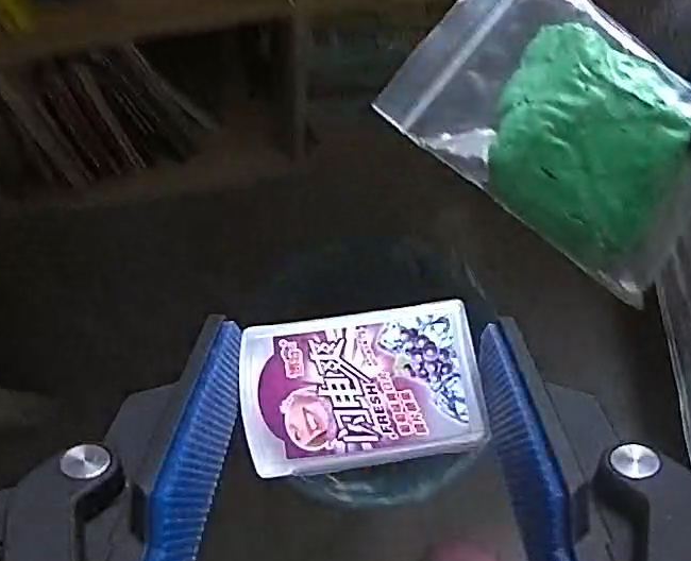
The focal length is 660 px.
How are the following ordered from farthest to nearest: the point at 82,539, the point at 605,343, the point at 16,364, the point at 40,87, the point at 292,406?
the point at 605,343 > the point at 16,364 > the point at 40,87 > the point at 292,406 > the point at 82,539

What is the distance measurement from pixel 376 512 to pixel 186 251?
16.36 inches

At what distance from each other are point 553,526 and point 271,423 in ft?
0.213

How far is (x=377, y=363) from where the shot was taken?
128mm

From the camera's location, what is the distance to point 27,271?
32.09 inches

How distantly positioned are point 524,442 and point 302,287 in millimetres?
538

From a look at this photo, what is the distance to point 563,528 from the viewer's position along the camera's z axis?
0.238 feet

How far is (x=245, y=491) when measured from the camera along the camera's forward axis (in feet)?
2.562

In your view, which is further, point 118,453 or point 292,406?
point 292,406

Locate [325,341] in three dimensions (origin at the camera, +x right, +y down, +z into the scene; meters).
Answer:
(-0.004, 0.012, 0.128)

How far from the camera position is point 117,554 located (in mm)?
67

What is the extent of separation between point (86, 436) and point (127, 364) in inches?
4.27

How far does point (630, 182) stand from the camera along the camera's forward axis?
5.32 inches

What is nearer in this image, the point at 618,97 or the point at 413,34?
the point at 618,97

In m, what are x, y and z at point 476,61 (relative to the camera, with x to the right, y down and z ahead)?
(0.032, -0.054, 0.153)

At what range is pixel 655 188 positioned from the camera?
134mm

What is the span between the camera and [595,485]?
3.01 inches

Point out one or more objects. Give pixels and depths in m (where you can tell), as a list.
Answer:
- dark round bin (359, 267): 0.614 m
- small clear plastic box (359, 389)
